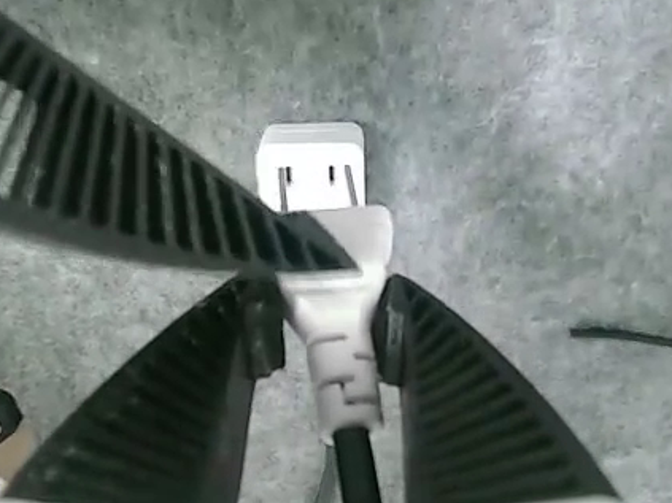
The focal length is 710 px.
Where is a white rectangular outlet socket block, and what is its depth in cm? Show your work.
Pixel: (310, 164)
Opposite edges: (256, 168), (364, 165)
Size in the image = √((364 - 256)² + (168 - 165)²) = 108 px
Actual size ≈ 3.0 cm
Depth = focal length × actual size / size in the image = 710 × 3.0 / 108 = 19.7 cm
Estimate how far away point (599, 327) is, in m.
0.245
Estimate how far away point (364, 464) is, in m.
0.112
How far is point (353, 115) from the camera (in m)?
0.212
